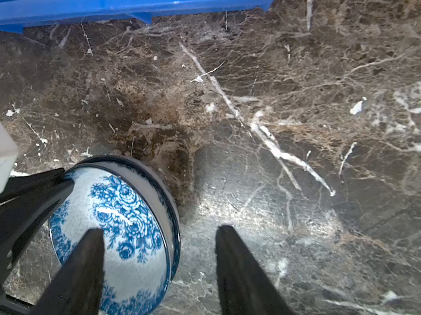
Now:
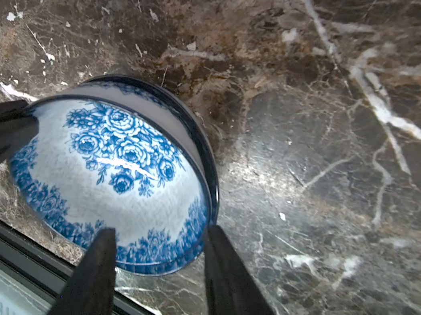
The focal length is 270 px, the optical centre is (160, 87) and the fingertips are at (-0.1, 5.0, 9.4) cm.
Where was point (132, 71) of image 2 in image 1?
[108, 144]
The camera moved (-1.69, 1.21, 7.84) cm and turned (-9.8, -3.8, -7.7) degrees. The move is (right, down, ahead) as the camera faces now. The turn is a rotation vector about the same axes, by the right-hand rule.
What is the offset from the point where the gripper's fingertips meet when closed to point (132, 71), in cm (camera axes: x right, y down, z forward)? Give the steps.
Same point in image 1: (108, 144)
Lens distortion: small, but non-square pixels can throw off triangulation
Estimated depth ~ 21.1 cm
Right of the camera = (x - centre x) * depth / focal length = (132 - 160) * 21.1 / 270 = -2.2 cm
Down from the camera = (y - centre y) * depth / focal length = (71 - 87) * 21.1 / 270 = -1.3 cm
From the fingertips = (right, down, depth) - fingertips = (-2.2, -1.3, 21.1) - (-0.1, 5.0, 9.4) = (-2.1, -6.3, 11.7) cm
If I closed now, would that point be between the fingertips? no
